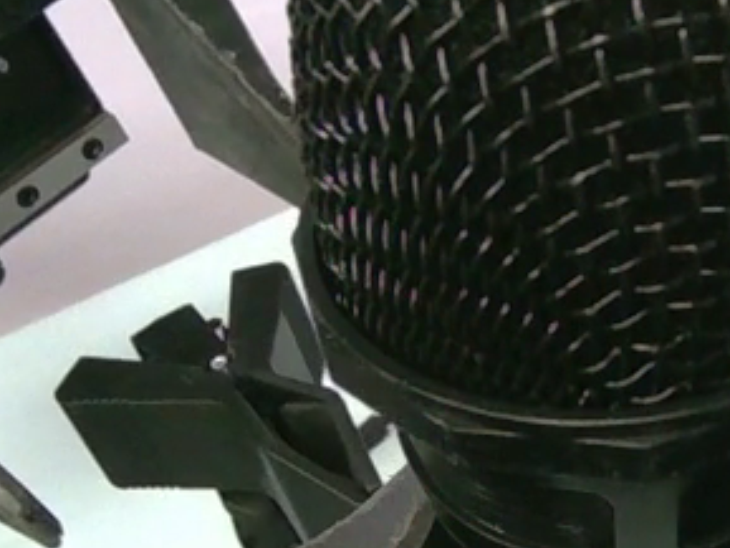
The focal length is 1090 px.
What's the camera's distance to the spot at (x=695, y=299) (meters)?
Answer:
0.074 meters
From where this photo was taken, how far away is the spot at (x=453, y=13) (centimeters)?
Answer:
7.0 centimeters
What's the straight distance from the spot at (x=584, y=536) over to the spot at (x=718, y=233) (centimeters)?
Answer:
3.0 centimeters
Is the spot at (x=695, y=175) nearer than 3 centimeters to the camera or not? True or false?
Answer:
false
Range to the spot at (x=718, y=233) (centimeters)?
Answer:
7.2 centimeters
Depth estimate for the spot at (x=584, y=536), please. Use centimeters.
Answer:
8.8 centimeters
